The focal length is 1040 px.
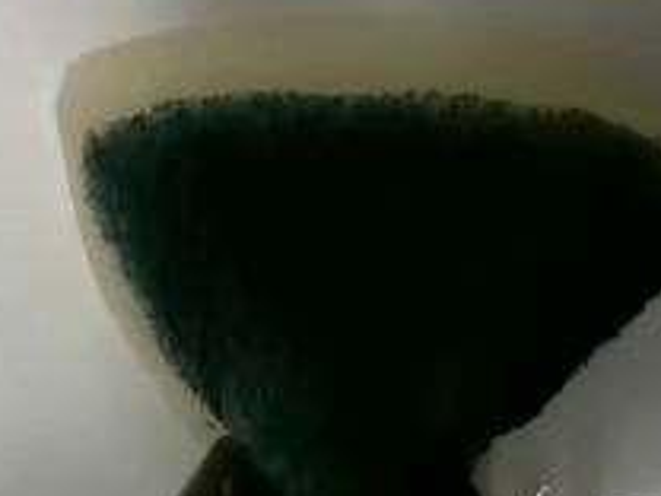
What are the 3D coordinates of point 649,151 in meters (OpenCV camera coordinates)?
(0.035, -0.011, 0.114)

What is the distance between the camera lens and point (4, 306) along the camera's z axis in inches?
4.10

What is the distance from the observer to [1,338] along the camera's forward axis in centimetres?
10.5

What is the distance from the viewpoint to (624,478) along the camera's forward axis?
0.447ft

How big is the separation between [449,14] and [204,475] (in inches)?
2.10

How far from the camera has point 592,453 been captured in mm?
133

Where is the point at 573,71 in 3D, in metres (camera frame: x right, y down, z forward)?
(0.027, -0.020, 0.113)

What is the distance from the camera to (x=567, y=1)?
109 mm

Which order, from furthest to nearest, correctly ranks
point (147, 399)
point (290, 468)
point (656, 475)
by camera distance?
1. point (656, 475)
2. point (147, 399)
3. point (290, 468)

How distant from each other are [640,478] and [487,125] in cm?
6.0

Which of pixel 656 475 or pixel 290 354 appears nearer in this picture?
pixel 290 354

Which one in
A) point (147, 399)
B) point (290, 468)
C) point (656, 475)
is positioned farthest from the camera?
point (656, 475)

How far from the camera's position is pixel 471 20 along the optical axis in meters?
0.11

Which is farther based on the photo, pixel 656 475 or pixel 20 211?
pixel 656 475

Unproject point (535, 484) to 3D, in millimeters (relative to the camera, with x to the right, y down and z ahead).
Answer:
(25, 29, 131)

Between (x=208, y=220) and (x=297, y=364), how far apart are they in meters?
0.02

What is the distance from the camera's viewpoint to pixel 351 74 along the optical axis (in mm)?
106

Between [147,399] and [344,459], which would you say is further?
[147,399]

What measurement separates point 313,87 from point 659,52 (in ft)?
0.13

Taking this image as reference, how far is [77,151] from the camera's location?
0.334 ft

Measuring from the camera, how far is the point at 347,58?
0.348 feet
